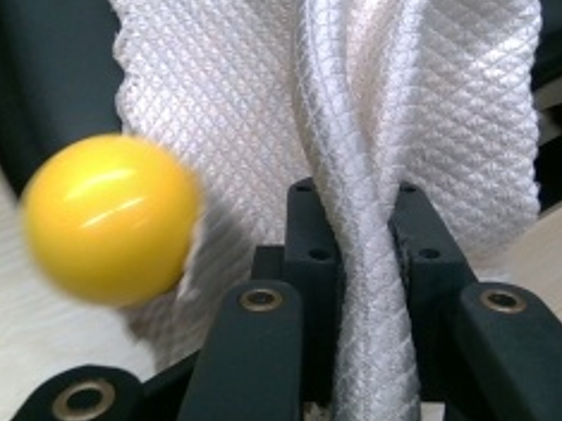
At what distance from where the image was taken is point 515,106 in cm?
11.5

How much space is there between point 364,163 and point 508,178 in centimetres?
4.7

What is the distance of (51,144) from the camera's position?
12.4 centimetres

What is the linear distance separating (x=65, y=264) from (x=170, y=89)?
1.96 inches

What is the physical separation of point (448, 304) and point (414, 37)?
2.06 inches

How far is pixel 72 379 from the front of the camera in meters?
0.063

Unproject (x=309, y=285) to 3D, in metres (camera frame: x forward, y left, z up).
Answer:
(0.081, -0.005, -0.012)

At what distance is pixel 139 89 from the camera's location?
0.392 feet

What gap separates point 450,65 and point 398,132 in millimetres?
25

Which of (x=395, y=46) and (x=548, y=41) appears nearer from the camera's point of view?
(x=395, y=46)

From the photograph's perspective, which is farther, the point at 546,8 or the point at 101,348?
the point at 101,348

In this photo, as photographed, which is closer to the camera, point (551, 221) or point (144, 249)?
point (144, 249)

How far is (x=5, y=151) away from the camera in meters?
0.121

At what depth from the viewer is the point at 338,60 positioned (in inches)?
3.71

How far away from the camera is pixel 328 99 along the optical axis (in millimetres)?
91

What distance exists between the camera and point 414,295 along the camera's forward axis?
0.079 meters

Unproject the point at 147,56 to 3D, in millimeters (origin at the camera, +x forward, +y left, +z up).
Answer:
(121, 31, 36)

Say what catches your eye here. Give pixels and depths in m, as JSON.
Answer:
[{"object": "shiny yellow ball knob", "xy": [111, 218], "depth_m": 0.091}]
